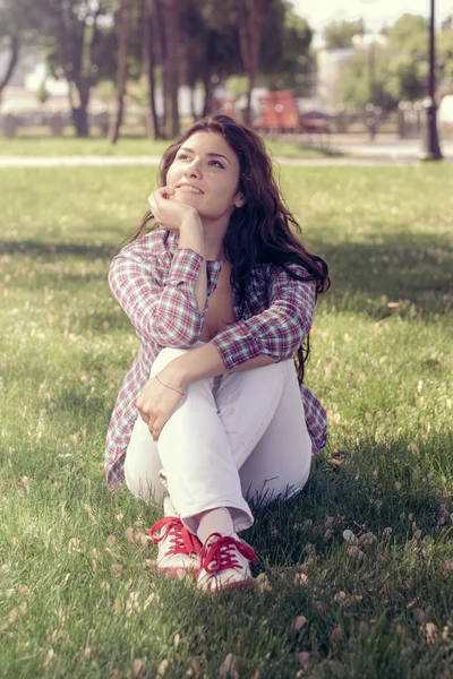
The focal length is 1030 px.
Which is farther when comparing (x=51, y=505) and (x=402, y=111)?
(x=402, y=111)

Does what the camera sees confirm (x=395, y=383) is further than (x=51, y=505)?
Yes

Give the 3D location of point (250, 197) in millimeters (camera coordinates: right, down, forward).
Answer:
(93, -541, 3914)

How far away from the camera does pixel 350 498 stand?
3869 mm

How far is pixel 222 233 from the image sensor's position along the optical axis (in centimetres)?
395

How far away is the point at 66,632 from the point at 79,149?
2617cm

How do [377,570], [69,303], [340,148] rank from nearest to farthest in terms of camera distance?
[377,570] → [69,303] → [340,148]

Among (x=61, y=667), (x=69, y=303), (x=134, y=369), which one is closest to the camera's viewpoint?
(x=61, y=667)

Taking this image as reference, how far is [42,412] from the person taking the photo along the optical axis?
4.86 metres

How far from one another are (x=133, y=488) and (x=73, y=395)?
5.24 feet

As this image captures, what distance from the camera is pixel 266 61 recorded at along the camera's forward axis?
180 ft

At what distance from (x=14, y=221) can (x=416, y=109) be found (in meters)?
31.4

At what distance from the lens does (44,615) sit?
2906mm

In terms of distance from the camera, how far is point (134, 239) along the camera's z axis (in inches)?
161

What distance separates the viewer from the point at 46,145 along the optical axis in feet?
104

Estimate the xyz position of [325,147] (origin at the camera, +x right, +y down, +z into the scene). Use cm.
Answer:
(275, -533, 2859)

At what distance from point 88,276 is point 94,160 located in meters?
16.6

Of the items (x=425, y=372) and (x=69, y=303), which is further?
(x=69, y=303)

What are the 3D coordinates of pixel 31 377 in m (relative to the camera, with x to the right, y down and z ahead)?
(-1.05, 0.20, 5.53)

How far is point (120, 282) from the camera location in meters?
3.77

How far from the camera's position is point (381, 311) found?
23.9 feet

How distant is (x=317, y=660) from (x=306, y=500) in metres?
1.15

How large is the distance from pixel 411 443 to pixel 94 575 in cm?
177
